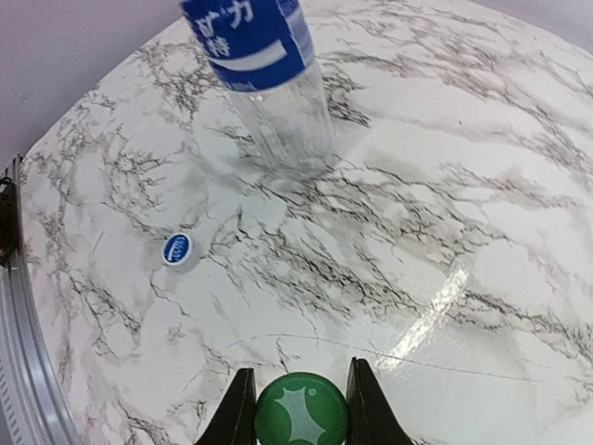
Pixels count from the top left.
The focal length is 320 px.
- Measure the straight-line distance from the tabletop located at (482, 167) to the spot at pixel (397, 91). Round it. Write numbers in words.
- twelve centimetres
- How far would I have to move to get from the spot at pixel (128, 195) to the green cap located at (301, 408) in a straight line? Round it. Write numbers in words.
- thirty-one centimetres
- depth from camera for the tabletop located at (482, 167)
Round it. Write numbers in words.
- twenty-two centimetres
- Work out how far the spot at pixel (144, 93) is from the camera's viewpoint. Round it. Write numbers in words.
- forty-three centimetres
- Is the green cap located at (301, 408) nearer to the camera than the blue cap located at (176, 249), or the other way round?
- the green cap
